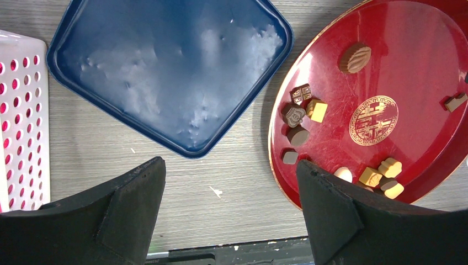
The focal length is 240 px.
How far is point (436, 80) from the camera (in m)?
0.307
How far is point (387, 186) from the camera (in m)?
0.347
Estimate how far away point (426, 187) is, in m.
0.355
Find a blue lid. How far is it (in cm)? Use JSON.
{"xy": [171, 62], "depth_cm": 25.0}
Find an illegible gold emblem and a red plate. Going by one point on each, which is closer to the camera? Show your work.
Illegible gold emblem: pixel (374, 118), depth ≈ 31.4 cm
Red plate: pixel (413, 31), depth ≈ 27.4 cm
Depths: 27.4 < 31.4
Closer to the camera: red plate
